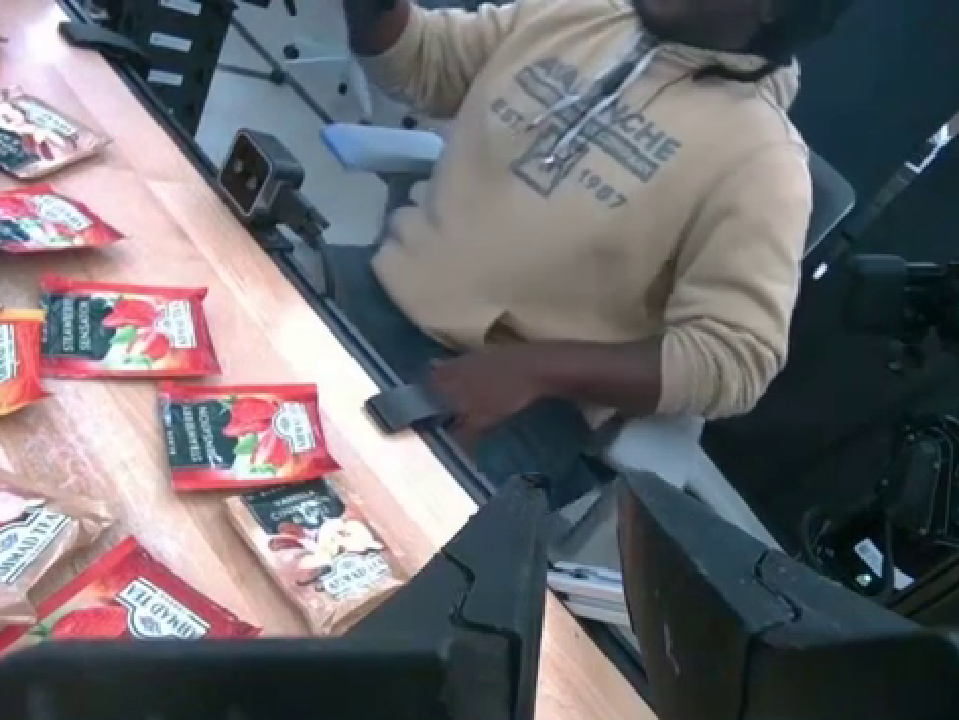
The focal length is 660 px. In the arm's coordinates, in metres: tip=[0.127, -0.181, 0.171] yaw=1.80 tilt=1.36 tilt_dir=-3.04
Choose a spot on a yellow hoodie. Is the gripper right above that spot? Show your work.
Yellow hoodie: pixel (622, 184)
Going straight down, the gripper lands: below the picture
Error right in the picture ≈ 0.107 m
Error up in the picture ≈ 0.428 m
Picture right, in the arm's axes = (cos(yaw), sin(yaw)) = (cos(1.80), sin(1.80)) = (-0.227, 0.974)
Picture up, in the arm's axes = (-sin(yaw), cos(yaw)) = (-0.974, -0.227)
Move = error right × picture right + error up × picture up = 0.107 × (-0.227, 0.974) + 0.428 × (-0.974, -0.227) = (-0.441, 0.007) m
Goal = tip + move = (0.127, -0.181) + (-0.441, 0.007) = (-0.314, -0.174) m
Distance to move = √((-0.441)² + 0.007²) = 0.441 m
Lined up (within 0.02 m)? 0.441 ≥ 0.02, so no
